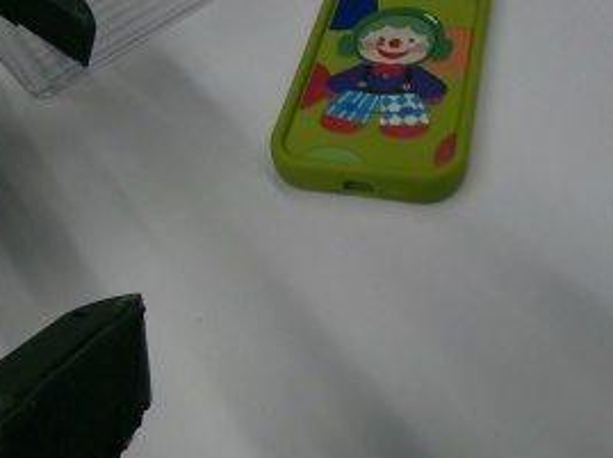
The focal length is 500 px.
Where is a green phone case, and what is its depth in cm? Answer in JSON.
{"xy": [374, 128], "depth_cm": 19.0}
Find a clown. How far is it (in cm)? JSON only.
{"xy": [397, 39], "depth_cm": 21.1}
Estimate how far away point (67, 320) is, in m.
0.077
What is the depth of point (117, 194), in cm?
20.8
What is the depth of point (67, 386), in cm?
6.5
